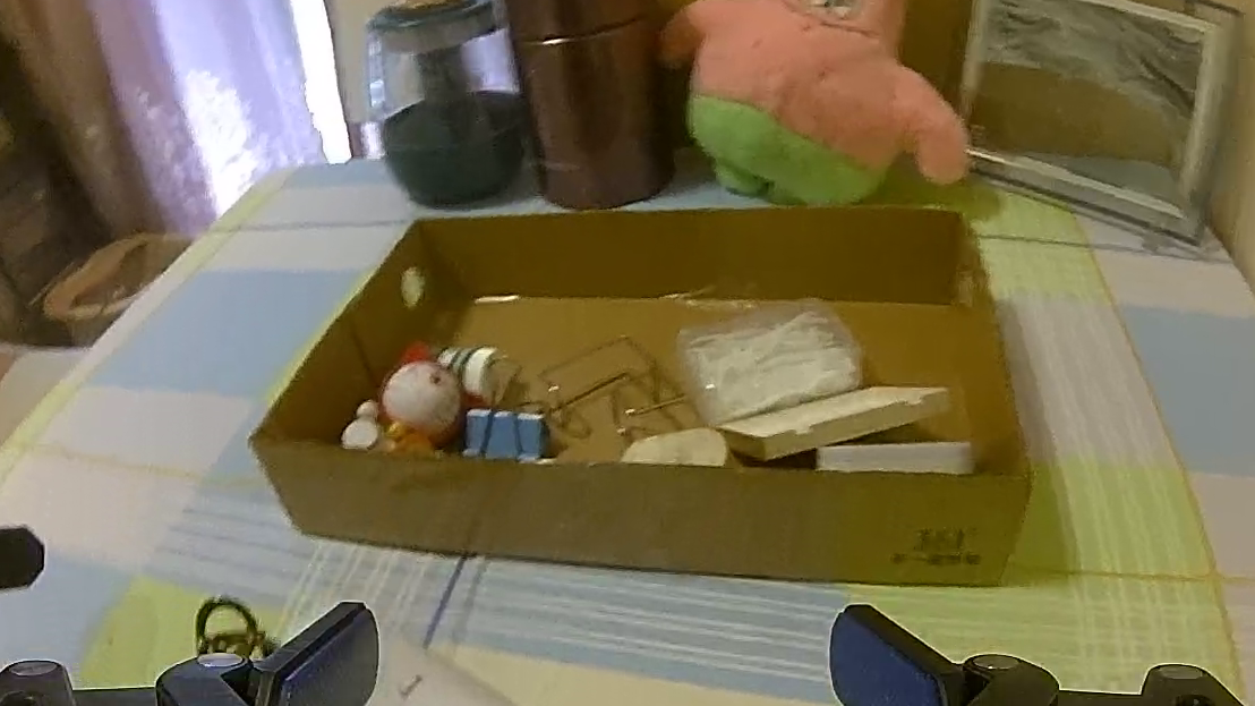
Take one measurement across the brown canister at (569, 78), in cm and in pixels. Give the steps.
Real size: about 10.1 cm
Endpoints: (521, 89), (657, 61)
Apparent size = sqrt((657 - 521)^2 + (89 - 61)^2) = 139 px
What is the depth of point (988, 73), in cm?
54.7
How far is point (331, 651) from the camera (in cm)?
11.1
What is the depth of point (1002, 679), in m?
0.086
